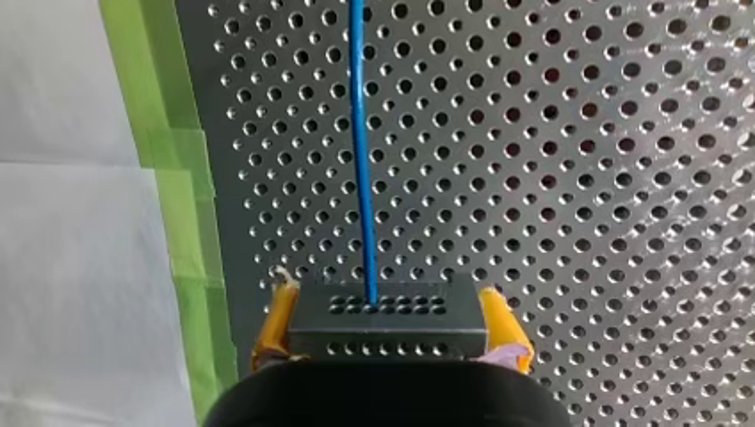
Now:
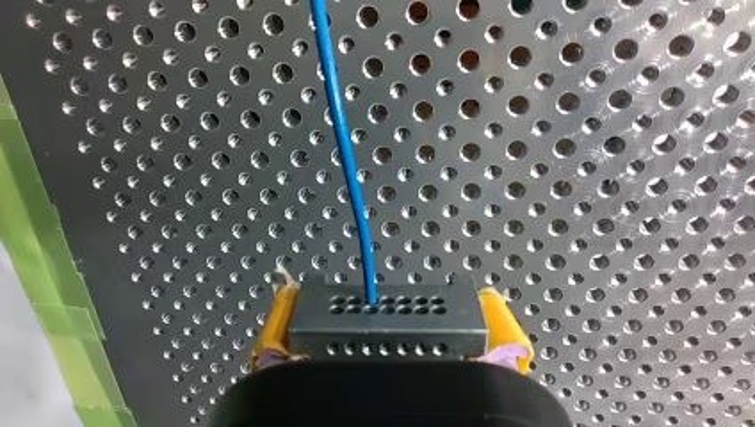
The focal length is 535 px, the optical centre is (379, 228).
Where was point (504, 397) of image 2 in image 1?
on the gripper
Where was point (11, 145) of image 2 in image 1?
[215, 304]
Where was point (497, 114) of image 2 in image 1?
[564, 308]
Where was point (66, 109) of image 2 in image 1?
[261, 284]
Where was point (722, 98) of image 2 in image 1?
[720, 309]
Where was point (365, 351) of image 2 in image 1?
moved
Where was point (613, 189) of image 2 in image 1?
[647, 362]
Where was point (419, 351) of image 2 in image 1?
moved
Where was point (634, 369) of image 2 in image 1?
out of view
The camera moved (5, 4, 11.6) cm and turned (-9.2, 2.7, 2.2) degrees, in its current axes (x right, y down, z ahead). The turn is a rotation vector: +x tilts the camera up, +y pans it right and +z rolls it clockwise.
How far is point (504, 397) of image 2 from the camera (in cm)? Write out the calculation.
Same point in image 1: it moves with the camera, so can't triangulate
Estimated depth ≈ 7.8 cm
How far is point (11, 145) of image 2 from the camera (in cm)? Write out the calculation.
Same point in image 1: (215, 304)
Lens distortion: small
Corrected for the turn = (215, 304) rotated by (9.2, -2.7, -2.2) degrees = (190, 225)
Shift in x = 190 − 11 = 179 px
Pixels from centre = 190 − 379 = -189 px
Depth = (focal length × move right − pixels from centre × move ahead) ÷ shift = (535 × 5 − (-189) × 11.6) ÷ 179 = (2675 − (-2192.4)) ÷ 179 = 4867.4 ÷ 179 = 27.2 cm
